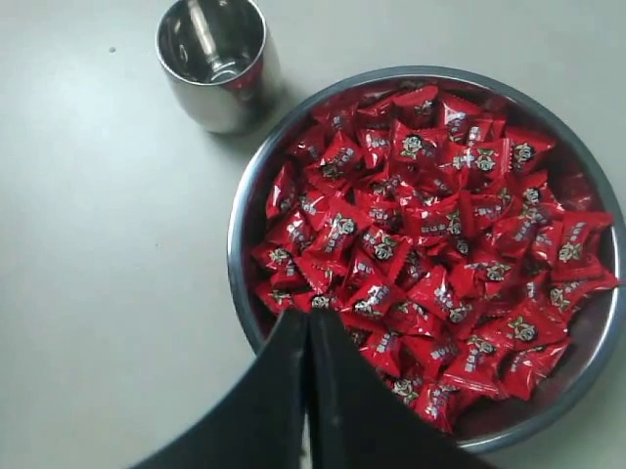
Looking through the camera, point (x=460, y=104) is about 12.5 in away.
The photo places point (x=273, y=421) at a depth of 2.7 in.
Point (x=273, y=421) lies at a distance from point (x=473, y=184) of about 10.5 in.
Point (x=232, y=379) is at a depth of 12.0 in.
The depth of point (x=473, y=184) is 12.1 in.
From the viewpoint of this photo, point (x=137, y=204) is 13.4 in away.
